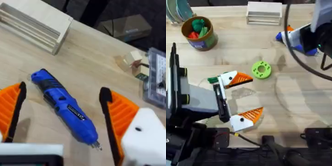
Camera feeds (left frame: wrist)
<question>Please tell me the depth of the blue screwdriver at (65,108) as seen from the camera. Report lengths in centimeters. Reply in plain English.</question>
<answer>From the viewpoint of this photo, the blue screwdriver at (65,108) is 36.4 centimeters away.</answer>
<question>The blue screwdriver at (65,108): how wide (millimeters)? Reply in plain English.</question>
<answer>Width-wise, the blue screwdriver at (65,108) comes in at 49 millimeters.</answer>
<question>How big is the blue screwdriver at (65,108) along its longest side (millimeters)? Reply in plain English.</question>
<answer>At full length, the blue screwdriver at (65,108) measures close to 222 millimeters.</answer>
